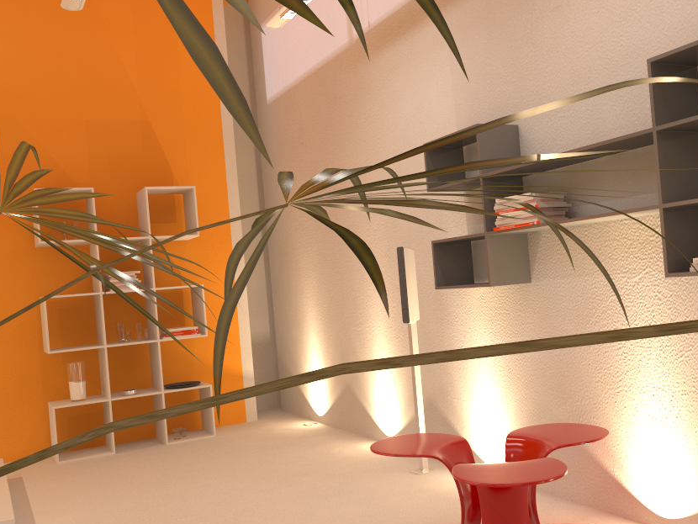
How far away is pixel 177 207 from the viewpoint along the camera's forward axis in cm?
629

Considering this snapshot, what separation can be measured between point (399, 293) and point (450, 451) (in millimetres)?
1961

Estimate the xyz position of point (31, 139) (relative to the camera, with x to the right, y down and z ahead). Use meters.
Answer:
(-2.45, -0.95, 5.82)

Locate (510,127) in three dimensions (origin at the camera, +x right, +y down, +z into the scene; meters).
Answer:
(0.80, -0.67, 3.70)

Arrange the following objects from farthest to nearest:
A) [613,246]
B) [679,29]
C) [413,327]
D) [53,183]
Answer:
1. [53,183]
2. [413,327]
3. [613,246]
4. [679,29]

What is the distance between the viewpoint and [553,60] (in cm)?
347

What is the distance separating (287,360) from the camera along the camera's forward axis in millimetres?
6708

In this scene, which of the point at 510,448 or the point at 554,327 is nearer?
the point at 510,448

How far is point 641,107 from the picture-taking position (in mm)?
3035

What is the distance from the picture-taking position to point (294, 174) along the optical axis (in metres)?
6.29

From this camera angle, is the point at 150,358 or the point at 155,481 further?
the point at 150,358

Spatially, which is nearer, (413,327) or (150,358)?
(413,327)

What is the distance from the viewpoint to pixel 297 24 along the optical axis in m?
6.05

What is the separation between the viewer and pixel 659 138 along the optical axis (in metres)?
2.68

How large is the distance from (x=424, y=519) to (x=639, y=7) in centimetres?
241

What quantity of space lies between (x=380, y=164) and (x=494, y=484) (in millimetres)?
1623

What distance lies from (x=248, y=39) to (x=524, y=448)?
17.7 ft

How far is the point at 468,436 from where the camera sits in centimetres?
425

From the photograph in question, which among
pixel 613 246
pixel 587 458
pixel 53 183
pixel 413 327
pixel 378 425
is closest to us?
pixel 613 246

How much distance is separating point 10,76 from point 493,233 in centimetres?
417

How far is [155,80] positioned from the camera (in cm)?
628

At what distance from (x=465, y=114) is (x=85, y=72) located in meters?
3.43

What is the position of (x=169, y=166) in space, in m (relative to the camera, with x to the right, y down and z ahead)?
(-1.50, -0.79, 6.29)
